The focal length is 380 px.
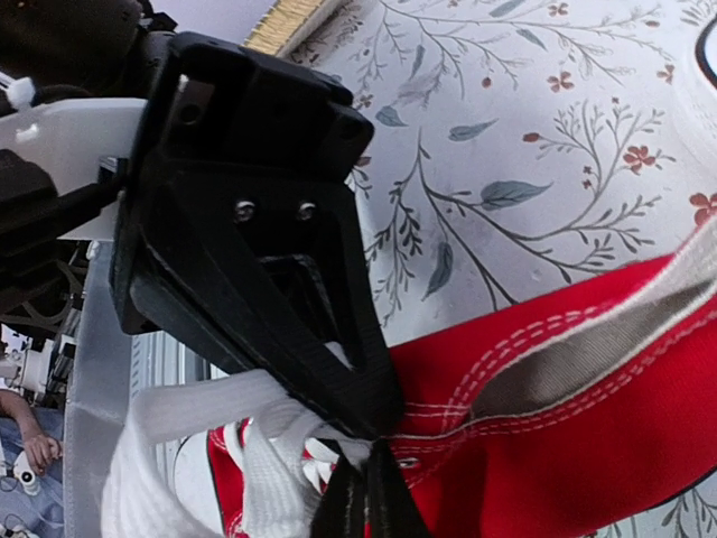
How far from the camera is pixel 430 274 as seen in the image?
0.164 meters

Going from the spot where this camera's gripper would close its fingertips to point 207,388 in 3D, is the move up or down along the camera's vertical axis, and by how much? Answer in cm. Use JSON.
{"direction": "up", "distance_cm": 2.7}

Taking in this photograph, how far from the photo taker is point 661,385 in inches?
2.37

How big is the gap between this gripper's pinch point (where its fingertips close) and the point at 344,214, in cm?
7.2

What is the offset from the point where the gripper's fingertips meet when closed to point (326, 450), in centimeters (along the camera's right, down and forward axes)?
(-1.1, 0.2, 1.1)

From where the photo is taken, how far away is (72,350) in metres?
0.615

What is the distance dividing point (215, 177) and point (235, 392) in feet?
0.170

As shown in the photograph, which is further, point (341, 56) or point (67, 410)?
point (67, 410)

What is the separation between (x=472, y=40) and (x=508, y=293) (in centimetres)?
16.0

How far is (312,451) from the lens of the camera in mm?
108

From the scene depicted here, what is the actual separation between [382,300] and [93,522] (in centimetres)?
50.4

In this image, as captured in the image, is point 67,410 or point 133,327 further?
point 67,410

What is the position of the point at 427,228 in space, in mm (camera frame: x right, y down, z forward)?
(31, -18, 173)

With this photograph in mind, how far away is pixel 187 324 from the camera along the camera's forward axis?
9.3 cm

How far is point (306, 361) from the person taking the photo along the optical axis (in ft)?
0.265

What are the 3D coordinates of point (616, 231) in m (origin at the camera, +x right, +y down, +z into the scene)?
(0.093, -0.013, 0.117)

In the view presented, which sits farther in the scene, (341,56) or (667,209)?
(341,56)

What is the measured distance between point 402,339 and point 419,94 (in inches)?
5.64

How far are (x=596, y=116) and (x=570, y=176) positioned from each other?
0.109 ft

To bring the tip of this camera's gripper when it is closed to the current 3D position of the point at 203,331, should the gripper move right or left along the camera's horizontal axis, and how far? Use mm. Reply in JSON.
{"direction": "left", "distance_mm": 41}

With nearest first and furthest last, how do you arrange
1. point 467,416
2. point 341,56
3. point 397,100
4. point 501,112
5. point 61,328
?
point 467,416, point 501,112, point 397,100, point 341,56, point 61,328

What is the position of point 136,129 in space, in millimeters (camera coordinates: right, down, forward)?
(-65, -40, 93)

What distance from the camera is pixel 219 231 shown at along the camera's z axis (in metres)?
0.083

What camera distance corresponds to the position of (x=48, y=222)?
65 mm

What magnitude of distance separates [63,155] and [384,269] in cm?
14.1

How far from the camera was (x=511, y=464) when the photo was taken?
0.082 m

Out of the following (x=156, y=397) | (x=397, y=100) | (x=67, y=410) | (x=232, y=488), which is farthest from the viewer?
(x=67, y=410)
